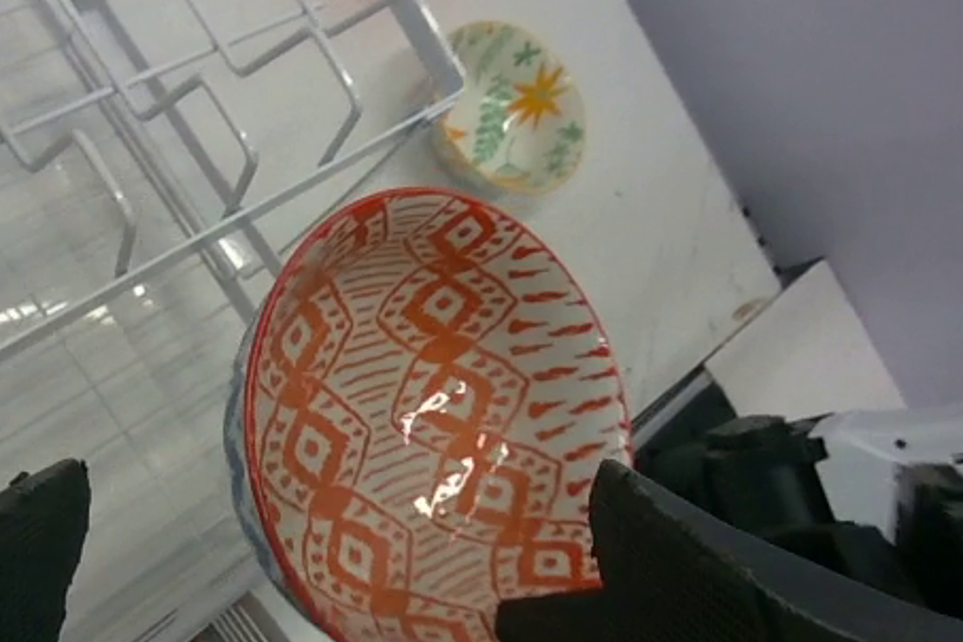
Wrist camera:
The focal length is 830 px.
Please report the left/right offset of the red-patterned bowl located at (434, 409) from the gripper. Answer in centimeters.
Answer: 2.6 cm to the right.
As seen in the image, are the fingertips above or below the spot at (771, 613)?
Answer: Above.
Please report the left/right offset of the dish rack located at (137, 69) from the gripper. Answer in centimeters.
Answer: 13.0 cm to the left.
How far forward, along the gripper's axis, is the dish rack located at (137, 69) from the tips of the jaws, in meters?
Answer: 0.383 m.
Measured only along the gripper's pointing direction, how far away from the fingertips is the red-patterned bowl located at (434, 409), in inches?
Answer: 2.9 in.
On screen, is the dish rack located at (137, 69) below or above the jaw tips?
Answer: Above.
